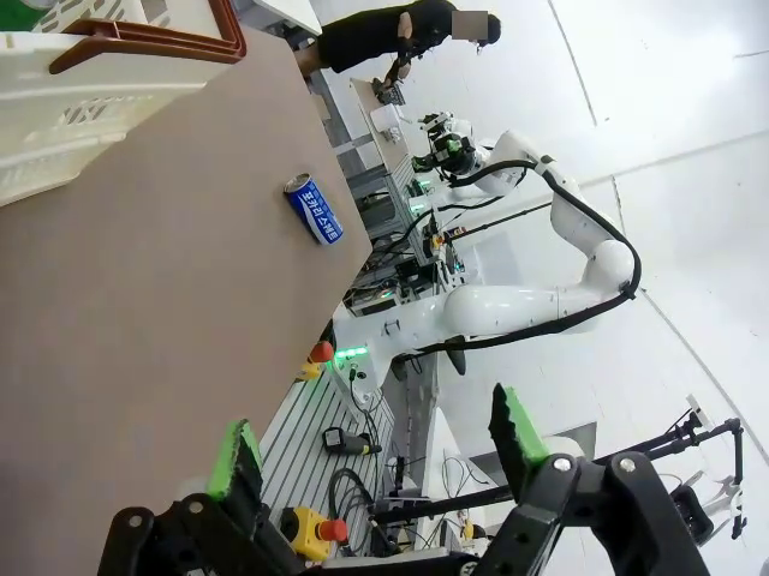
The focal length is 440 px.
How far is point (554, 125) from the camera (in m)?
3.924
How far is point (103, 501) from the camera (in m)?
0.261
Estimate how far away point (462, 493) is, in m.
1.213
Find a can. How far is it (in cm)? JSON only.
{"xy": [314, 210], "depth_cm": 74.7}
